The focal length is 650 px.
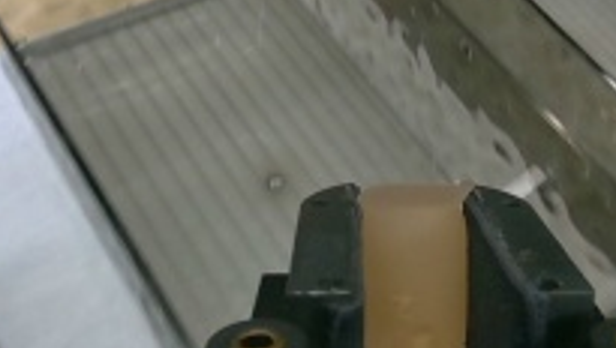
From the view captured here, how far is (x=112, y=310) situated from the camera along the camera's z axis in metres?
0.258

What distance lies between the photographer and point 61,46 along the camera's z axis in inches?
12.78

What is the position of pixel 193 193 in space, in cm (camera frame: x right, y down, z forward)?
(-4.9, 0.9, 28.8)

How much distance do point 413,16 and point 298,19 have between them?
0.087 meters

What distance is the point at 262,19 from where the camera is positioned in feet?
1.144

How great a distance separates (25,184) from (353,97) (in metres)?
0.153

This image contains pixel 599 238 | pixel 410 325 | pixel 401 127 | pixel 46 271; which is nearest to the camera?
pixel 410 325

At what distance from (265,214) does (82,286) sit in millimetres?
79

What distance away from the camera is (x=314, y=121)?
315 millimetres

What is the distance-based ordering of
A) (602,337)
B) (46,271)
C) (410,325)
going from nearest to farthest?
1. (602,337)
2. (410,325)
3. (46,271)

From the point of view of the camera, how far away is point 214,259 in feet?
0.892

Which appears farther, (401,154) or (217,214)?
(401,154)

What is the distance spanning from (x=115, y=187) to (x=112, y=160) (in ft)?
0.046

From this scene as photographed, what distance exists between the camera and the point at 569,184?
0.780 feet

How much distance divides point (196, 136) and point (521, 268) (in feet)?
0.792

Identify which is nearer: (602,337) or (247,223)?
(602,337)

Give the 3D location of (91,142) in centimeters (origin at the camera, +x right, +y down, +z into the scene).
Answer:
(-9.5, -1.4, 29.7)

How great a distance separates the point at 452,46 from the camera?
266 mm

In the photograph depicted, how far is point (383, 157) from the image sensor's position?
12.10 inches

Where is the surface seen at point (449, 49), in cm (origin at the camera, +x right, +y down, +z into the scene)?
(5.9, -5.1, 26.8)

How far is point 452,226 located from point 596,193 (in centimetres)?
16.0

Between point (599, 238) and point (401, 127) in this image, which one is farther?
point (401, 127)

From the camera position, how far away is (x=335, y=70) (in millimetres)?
334
